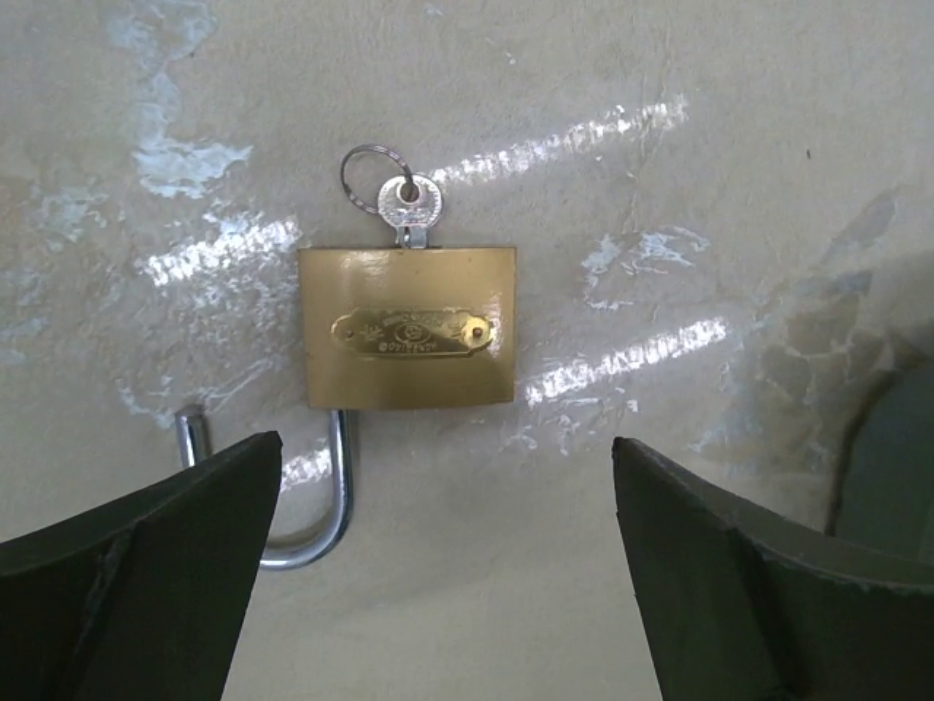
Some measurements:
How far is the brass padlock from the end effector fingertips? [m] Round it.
Roughly 0.04 m
